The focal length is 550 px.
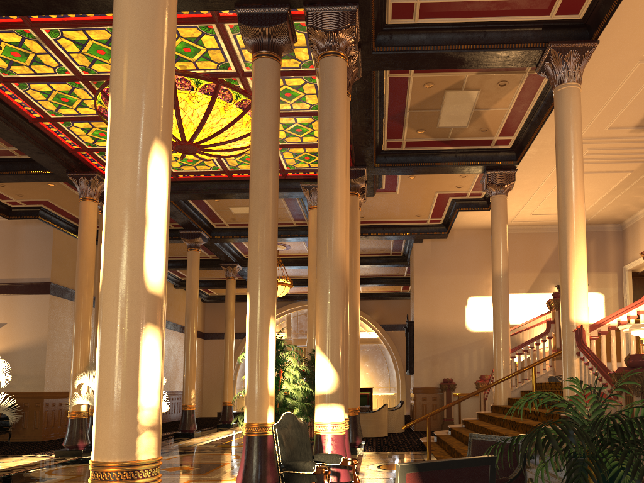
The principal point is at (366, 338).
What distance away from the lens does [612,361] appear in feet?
23.6

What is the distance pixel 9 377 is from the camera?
48.8 ft

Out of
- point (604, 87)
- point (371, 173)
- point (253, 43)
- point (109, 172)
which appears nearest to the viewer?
point (109, 172)

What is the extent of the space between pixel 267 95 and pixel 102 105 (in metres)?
4.10

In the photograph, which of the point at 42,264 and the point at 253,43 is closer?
the point at 253,43

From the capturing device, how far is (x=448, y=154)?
37.2 feet

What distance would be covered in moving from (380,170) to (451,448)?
19.7 feet

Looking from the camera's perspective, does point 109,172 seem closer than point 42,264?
Yes

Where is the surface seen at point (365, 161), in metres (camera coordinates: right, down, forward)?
(-0.05, -3.60, 11.08)

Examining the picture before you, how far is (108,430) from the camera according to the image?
2.86 m

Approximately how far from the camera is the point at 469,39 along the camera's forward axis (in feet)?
24.5

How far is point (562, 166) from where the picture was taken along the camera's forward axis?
24.2 feet

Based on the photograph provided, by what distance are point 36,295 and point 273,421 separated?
12027mm

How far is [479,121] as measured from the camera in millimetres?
10123

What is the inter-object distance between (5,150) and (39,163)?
2.73 feet

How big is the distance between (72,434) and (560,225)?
987 centimetres

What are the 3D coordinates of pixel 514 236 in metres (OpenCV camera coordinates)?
(4.61, -3.19, 17.09)

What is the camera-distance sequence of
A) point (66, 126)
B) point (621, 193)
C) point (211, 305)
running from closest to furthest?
point (66, 126) → point (621, 193) → point (211, 305)

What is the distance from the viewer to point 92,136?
34.3 ft

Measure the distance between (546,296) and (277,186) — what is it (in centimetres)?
1224

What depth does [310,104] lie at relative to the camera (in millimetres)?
9414

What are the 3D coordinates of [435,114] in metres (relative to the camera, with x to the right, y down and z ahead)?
(1.21, -4.04, 9.82)

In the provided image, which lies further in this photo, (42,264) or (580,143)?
(42,264)
